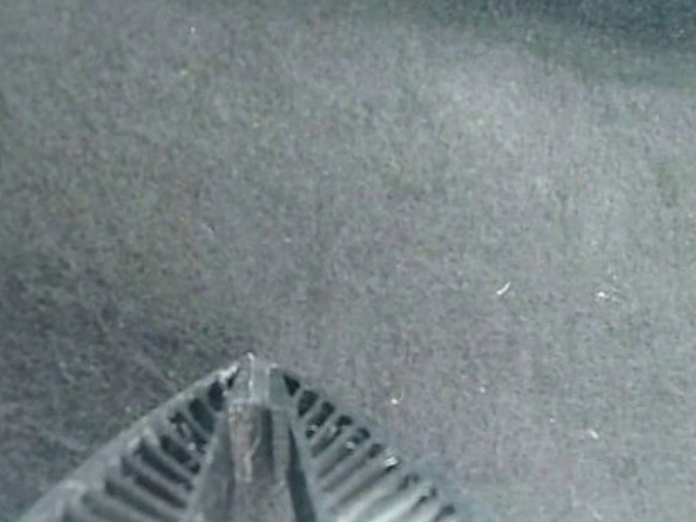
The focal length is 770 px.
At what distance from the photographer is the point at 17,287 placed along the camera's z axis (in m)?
0.125

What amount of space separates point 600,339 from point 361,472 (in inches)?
2.68

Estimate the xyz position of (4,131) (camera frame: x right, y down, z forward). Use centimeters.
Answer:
(-5.9, -2.2, 12.9)

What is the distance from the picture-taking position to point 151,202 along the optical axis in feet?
0.434

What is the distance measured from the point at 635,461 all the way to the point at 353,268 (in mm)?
63

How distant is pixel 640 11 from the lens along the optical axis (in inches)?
6.31

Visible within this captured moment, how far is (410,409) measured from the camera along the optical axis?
13.8 centimetres

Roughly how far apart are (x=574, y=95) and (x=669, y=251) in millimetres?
35

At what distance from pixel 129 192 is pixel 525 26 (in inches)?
3.27

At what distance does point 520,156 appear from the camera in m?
0.149

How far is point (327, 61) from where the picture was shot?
14.3cm

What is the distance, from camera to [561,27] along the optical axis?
0.510 feet

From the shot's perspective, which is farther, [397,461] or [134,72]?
[134,72]

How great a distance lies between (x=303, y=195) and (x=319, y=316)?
0.022 metres

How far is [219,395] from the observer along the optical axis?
0.113 m

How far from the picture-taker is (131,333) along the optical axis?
5.06 inches

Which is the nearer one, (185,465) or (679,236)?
(185,465)

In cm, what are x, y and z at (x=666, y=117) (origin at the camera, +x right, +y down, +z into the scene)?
(6.3, -2.8, 15.8)

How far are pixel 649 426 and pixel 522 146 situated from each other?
57 millimetres

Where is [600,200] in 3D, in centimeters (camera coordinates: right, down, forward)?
(4.8, -1.2, 15.2)
